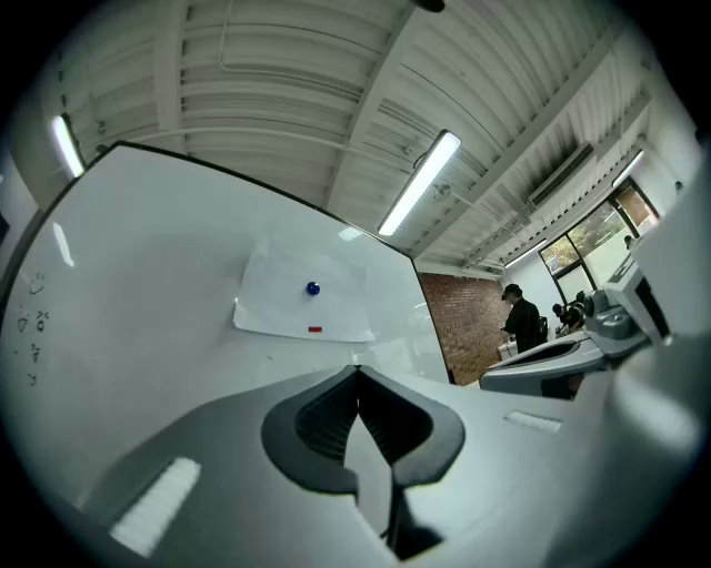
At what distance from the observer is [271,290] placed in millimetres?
284

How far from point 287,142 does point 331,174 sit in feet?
1.668

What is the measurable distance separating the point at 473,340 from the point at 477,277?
184.1 cm

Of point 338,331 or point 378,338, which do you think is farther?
point 378,338

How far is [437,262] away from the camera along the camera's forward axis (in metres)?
3.150

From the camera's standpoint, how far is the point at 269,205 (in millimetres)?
364

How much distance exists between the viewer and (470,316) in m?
2.835

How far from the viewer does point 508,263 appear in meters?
3.595

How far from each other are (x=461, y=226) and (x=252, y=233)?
9.485 feet

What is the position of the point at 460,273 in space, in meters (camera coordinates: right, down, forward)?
(2.323, -0.219, 3.365)

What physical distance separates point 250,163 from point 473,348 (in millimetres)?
3984

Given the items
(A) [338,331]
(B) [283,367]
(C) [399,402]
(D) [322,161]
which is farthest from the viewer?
(D) [322,161]

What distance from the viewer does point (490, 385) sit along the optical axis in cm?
10.6

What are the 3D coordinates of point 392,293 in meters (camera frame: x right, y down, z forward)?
(0.124, 0.034, 0.552)

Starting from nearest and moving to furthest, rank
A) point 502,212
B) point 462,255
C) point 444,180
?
point 444,180
point 502,212
point 462,255

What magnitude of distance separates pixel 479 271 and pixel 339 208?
3.811 m

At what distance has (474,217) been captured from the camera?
2176mm

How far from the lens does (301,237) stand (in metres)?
0.390

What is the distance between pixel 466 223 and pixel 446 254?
0.823 meters

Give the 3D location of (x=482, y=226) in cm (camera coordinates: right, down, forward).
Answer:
(215.9, -96.3, 237.5)

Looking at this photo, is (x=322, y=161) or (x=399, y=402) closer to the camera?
(x=399, y=402)

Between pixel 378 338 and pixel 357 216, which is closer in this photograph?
pixel 378 338

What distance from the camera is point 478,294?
3.346 meters
